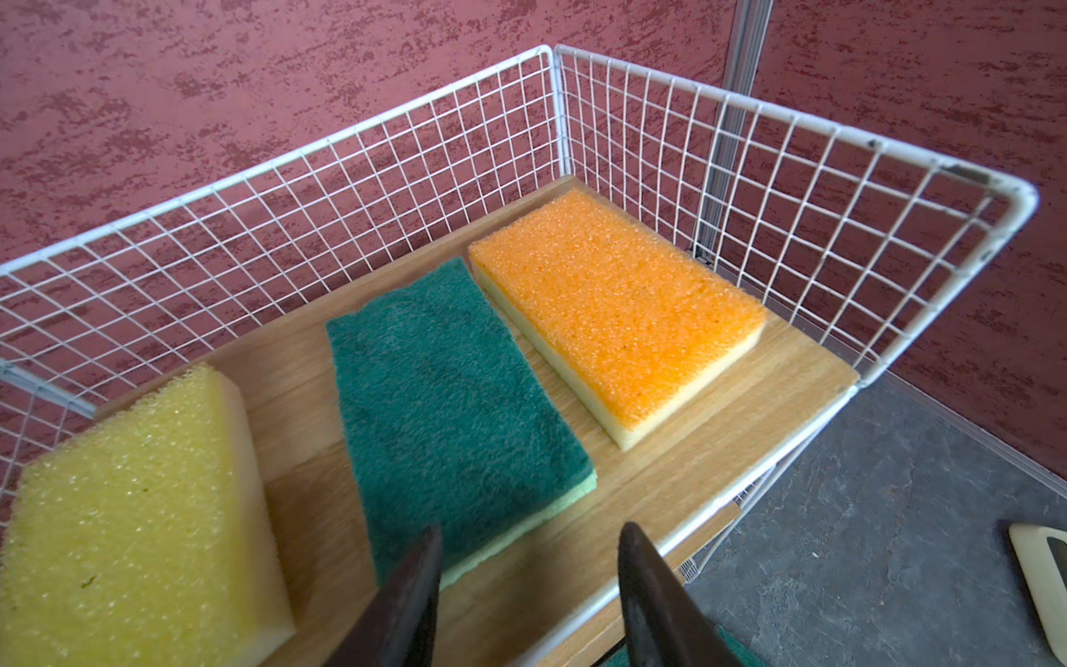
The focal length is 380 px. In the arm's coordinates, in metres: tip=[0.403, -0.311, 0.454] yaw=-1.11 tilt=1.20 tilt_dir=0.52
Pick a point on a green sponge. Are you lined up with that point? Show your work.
Green sponge: pixel (468, 454)
Where the gripper would land if it went straight down: (541, 574)
Error right in the picture ≈ -0.020 m
Error up in the picture ≈ 0.029 m
Picture right, in the arm's axes = (cos(yaw), sin(yaw)) = (cos(-1.11), sin(-1.11)) = (0.445, -0.896)
Picture up, in the arm's axes = (-sin(yaw), cos(yaw)) = (0.896, 0.445)
Move = error right × picture right + error up × picture up = -0.020 × (0.445, -0.896) + 0.029 × (0.896, 0.445) = (0.017, 0.031) m
Goal = tip + move = (0.403, -0.311) + (0.017, 0.031) = (0.420, -0.280) m
Distance to move = √(0.017² + 0.031²) = 0.035 m
Lined up (within 0.02 m)? 0.035 ≥ 0.02, so no
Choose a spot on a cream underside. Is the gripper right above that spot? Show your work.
Cream underside: pixel (624, 436)
Where the gripper would land if it went straight down: (541, 574)
Error right in the picture ≈ 0.031 m
Error up in the picture ≈ 0.035 m
Picture right, in the arm's axes = (cos(yaw), sin(yaw)) = (cos(-1.11), sin(-1.11)) = (0.445, -0.896)
Picture up, in the arm's axes = (-sin(yaw), cos(yaw)) = (0.896, 0.445)
Move = error right × picture right + error up × picture up = 0.031 × (0.445, -0.896) + 0.035 × (0.896, 0.445) = (0.045, -0.012) m
Goal = tip + move = (0.403, -0.311) + (0.045, -0.012) = (0.448, -0.323) m
Distance to move = √(0.045² + (-0.012)²) = 0.047 m
Lined up (within 0.02 m)? 0.047 ≥ 0.02, so no
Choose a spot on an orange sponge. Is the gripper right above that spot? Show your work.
Orange sponge: pixel (639, 325)
Where the gripper would land if it went straight down: (541, 574)
Error right in the picture ≈ 0.042 m
Error up in the picture ≈ 0.072 m
Picture right, in the arm's axes = (cos(yaw), sin(yaw)) = (cos(-1.11), sin(-1.11)) = (0.445, -0.896)
Picture up, in the arm's axes = (-sin(yaw), cos(yaw)) = (0.896, 0.445)
Move = error right × picture right + error up × picture up = 0.042 × (0.445, -0.896) + 0.072 × (0.896, 0.445) = (0.083, -0.006) m
Goal = tip + move = (0.403, -0.311) + (0.083, -0.006) = (0.486, -0.317) m
Distance to move = √(0.083² + (-0.006)²) = 0.083 m
Lined up (within 0.02 m)? 0.083 ≥ 0.02, so no
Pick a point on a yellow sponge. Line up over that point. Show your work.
Yellow sponge: pixel (142, 571)
Where the gripper would land if it went straight down: (541, 574)
Error right in the picture ≈ -0.118 m
Error up in the picture ≈ 0.001 m
Picture right, in the arm's axes = (cos(yaw), sin(yaw)) = (cos(-1.11), sin(-1.11)) = (0.445, -0.896)
Picture up, in the arm's axes = (-sin(yaw), cos(yaw)) = (0.896, 0.445)
Move = error right × picture right + error up × picture up = -0.118 × (0.445, -0.896) + 0.001 × (0.896, 0.445) = (-0.052, 0.106) m
Goal = tip + move = (0.403, -0.311) + (-0.052, 0.106) = (0.351, -0.205) m
Distance to move = √((-0.052)² + 0.106²) = 0.118 m
Lined up to begin with (within 0.02 m)? 0.118 ≥ 0.02, so no
